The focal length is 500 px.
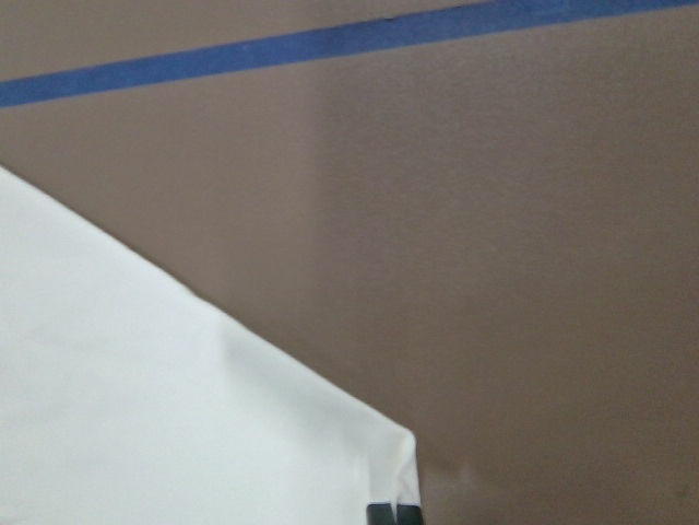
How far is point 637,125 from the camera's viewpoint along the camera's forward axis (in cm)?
15.3

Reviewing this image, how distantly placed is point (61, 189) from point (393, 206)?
0.422ft

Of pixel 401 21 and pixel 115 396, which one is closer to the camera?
pixel 401 21

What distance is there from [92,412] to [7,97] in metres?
0.13

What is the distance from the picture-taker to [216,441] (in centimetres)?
18.4

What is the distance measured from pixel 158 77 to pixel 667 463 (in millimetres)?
214

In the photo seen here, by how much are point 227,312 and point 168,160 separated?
0.06 metres

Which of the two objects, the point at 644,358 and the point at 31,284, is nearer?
the point at 644,358

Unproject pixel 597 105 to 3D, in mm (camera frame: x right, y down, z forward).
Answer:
(76, -48, 155)

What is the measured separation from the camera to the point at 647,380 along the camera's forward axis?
15.5 centimetres

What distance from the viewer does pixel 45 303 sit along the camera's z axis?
0.20 metres

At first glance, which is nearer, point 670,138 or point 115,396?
point 670,138

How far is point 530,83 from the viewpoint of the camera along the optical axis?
15.9cm

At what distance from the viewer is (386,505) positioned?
0.539 ft

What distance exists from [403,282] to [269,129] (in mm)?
71

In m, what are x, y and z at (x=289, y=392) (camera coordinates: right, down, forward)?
(-0.021, 0.046, 0.178)

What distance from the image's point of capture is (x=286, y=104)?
0.17 meters

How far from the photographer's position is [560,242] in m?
0.16

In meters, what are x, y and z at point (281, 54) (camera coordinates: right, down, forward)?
(-0.024, -0.071, 0.174)

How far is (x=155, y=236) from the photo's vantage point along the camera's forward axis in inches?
7.36

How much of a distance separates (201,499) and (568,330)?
143 mm
